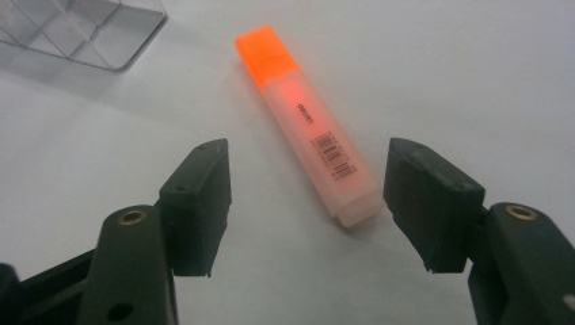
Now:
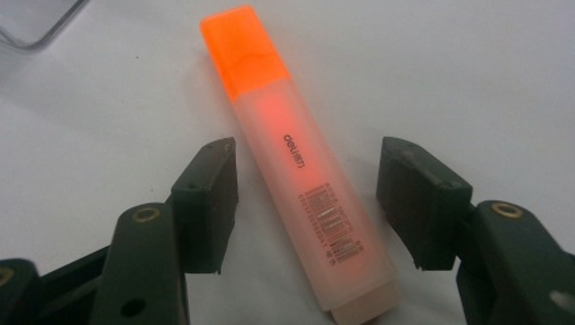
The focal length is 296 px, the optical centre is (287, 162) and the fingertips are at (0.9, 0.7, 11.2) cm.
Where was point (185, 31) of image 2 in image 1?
[223, 49]
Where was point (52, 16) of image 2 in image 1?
[132, 49]
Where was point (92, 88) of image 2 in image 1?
[161, 92]
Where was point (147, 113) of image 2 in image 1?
[200, 105]
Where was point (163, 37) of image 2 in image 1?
[208, 54]
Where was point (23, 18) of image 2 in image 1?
[114, 52]
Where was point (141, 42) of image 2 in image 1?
[193, 59]
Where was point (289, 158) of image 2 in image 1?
[302, 118]
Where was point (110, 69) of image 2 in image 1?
[172, 79]
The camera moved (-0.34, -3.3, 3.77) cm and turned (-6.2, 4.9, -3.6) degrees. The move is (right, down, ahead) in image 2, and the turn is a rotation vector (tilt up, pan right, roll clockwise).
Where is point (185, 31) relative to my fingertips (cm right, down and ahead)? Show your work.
In image 1: (223, 49)
Lens distortion: small
Corrected for the turn = (223, 49) rotated by (6.2, -4.9, 3.6) degrees = (201, 3)
Parallax in y = 3 - 31 = -28 px
Pixels from centre = 3 - 162 = -159 px
Depth = (focal length × move down - pixels from centre × move ahead) / parallax = (296 × (-3.3) - (-159) × 3.77) / (-28) = (-976.8 - (-599.43)) / (-28) = -377.37 / (-28) = 13.5 cm
Right of the camera = (x - centre x) × depth / focal length = (185 - 287) × 13.5 / 296 = -4.7 cm
Down from the camera = (y - centre y) × depth / focal length = (31 - 162) × 13.5 / 296 = -6.0 cm
Offset = (right, down, depth) - fingertips = (-4.7, -6.0, 13.5) - (0.9, 0.7, 11.2) = (-5.6, -6.7, 2.3) cm
Between the fingers? no
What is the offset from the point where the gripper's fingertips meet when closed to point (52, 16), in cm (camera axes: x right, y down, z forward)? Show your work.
In image 1: (132, 49)
Lens distortion: small
Corrected for the turn = (132, 49) rotated by (6.2, -4.9, 3.6) degrees = (98, -8)
Parallax in x = 98 - 52 = 46 px
Pixels from centre = 98 - 287 = -189 px
Depth = (focal length × move right - pixels from centre × move ahead) / parallax = (296 × (-0.34) - (-189) × 3.77) / 46 = (-100.64 - (-712.53)) / 46 = 611.89 / 46 = 13.3 cm
Right of the camera = (x - centre x) × depth / focal length = (52 - 287) × 13.3 / 296 = -10.6 cm
Down from the camera = (y - centre y) × depth / focal length = (16 - 162) × 13.3 / 296 = -6.6 cm
Offset = (right, down, depth) - fingertips = (-10.6, -6.6, 13.3) - (0.9, 0.7, 11.2) = (-11.5, -7.3, 2.1) cm
Between the fingers? no
